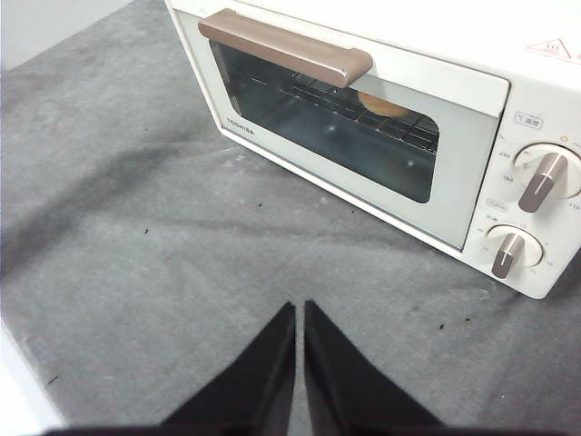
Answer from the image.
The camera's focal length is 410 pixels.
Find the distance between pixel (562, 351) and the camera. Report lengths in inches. 12.2 inches.
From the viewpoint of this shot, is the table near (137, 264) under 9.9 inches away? No.
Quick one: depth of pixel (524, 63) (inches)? 7.9 inches.
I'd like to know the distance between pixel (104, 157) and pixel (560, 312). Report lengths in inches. 20.3 inches.
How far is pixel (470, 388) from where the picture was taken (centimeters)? 30.4 centimeters.
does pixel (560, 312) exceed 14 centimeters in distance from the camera Yes.
